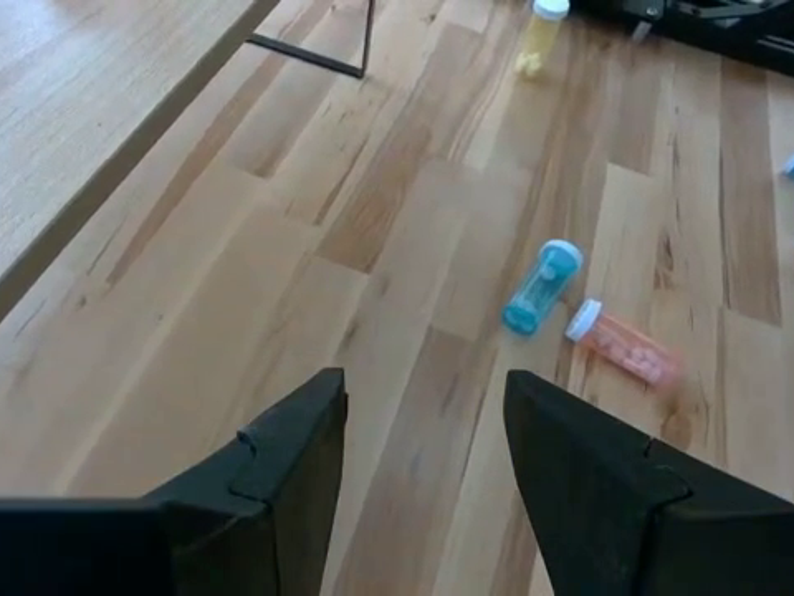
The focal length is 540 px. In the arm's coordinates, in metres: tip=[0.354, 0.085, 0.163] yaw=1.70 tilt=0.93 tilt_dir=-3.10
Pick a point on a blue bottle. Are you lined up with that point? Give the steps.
Blue bottle: pixel (531, 305)
Where the gripper would land if lowered straight down: (366, 542)
Error right in the picture: about 0.094 m
Error up in the picture: about 0.128 m
Picture right, in the arm's axes = (cos(yaw), sin(yaw)) = (cos(1.70), sin(1.70)) = (-0.129, 0.992)
Picture up, in the arm's axes = (-sin(yaw), cos(yaw)) = (-0.992, -0.129)
Move = error right * picture right + error up * picture up = 0.094 * (-0.129, 0.992) + 0.128 * (-0.992, -0.129) = (-0.139, 0.077) m
New position = tip + move = (0.354, 0.085) + (-0.139, 0.077) = (0.215, 0.162) m
Length of the move = sqrt((-0.139)^2 + 0.077^2) = 0.159 m
Lined up (within 0.02 m)? 0.159 >= 0.02, so no
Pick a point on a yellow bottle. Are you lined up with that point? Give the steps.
Yellow bottle: pixel (538, 52)
Where the gripper would land if lowered straight down: (366, 542)
Error right in the picture: about 0.133 m
Error up in the picture: about 0.369 m
Picture right, in the arm's axes = (cos(yaw), sin(yaw)) = (cos(1.70), sin(1.70)) = (-0.129, 0.992)
Picture up, in the arm's axes = (-sin(yaw), cos(yaw)) = (-0.992, -0.129)
Move = error right * picture right + error up * picture up = 0.133 * (-0.129, 0.992) + 0.369 * (-0.992, -0.129) = (-0.383, 0.084) m
New position = tip + move = (0.354, 0.085) + (-0.383, 0.084) = (-0.029, 0.169) m
Length of the move = sqrt((-0.383)^2 + 0.084^2) = 0.392 m
Lined up (within 0.02 m)? 0.392 >= 0.02, so no
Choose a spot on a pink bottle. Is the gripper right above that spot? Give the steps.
Pink bottle: pixel (597, 331)
Where the gripper would land if lowered straight down: (366, 542)
Error right in the picture: about 0.133 m
Error up in the picture: about 0.113 m
Picture right, in the arm's axes = (cos(yaw), sin(yaw)) = (cos(1.70), sin(1.70)) = (-0.129, 0.992)
Picture up, in the arm's axes = (-sin(yaw), cos(yaw)) = (-0.992, -0.129)
Move = error right * picture right + error up * picture up = 0.133 * (-0.129, 0.992) + 0.113 * (-0.992, -0.129) = (-0.129, 0.117) m
New position = tip + move = (0.354, 0.085) + (-0.129, 0.117) = (0.225, 0.202) m
Length of the move = sqrt((-0.129)^2 + 0.117^2) = 0.174 m
Lined up (within 0.02 m)? 0.174 >= 0.02, so no
